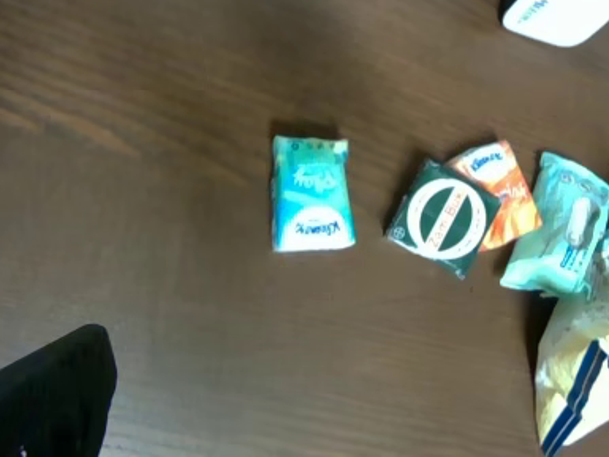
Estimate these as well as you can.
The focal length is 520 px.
(1) Does the green ointment box surpass 3.2 centimeters in width?
(a) Yes
(b) No
Solution: (a) Yes
(2) How far apart are the green ointment box near [443, 219] and the snack bag near [486, 163] in real space, point to point?
(a) 15.9 centimeters
(b) 10.0 centimeters
(c) 6.3 centimeters
Solution: (c) 6.3 centimeters
(3) Depth reading at the snack bag near [486, 163]?
(a) 38.8 centimeters
(b) 21.7 centimeters
Solution: (a) 38.8 centimeters
